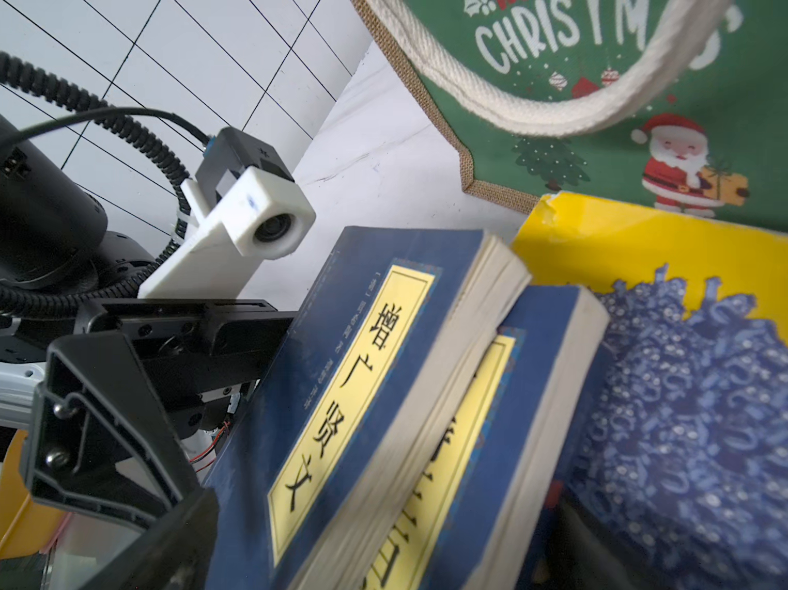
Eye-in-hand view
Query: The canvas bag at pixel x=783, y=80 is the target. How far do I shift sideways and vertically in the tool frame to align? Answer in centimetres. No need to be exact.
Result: right: 12; up: 10
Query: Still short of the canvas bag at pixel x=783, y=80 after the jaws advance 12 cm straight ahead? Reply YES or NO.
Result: NO
